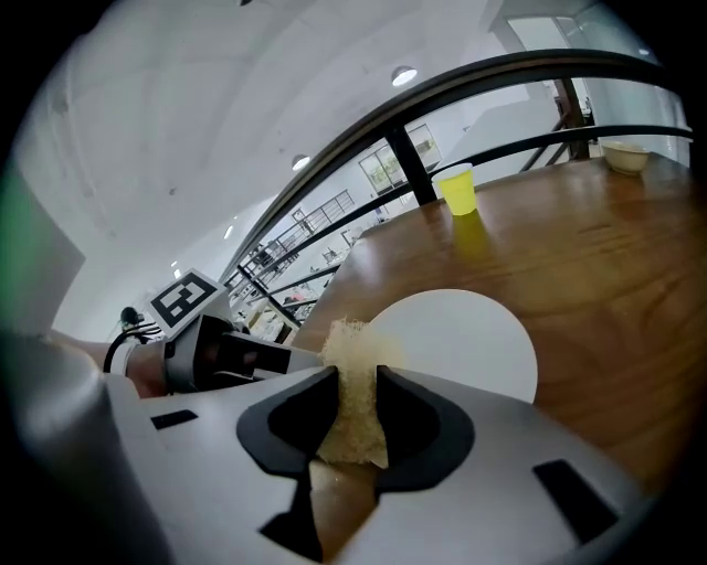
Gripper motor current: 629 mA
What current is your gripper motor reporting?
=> My gripper motor is reporting 629 mA.
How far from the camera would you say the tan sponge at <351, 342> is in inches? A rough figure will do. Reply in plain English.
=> From the viewpoint of this photo, the tan sponge at <351, 342> is 4 inches away.
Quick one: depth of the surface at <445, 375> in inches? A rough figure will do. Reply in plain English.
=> The estimated depth of the surface at <445, 375> from the camera is 4 inches.
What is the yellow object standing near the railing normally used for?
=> It is a cup, normally used for holding drinks.
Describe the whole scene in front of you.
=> A wooden table stands beside a dark railing in a bright indoor space with white walls and ceiling lights. On it are a white disc, a yellow cup and a pale bowl, while my gripper holds a tan, fibrous piece in its black fingertips. Another device with a black-and-white square marker is visible on the left.
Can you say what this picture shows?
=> It shows a gripper holding a tan, rough-textured item over a wooden table, with a white round object, a cup and a bowl on the table.
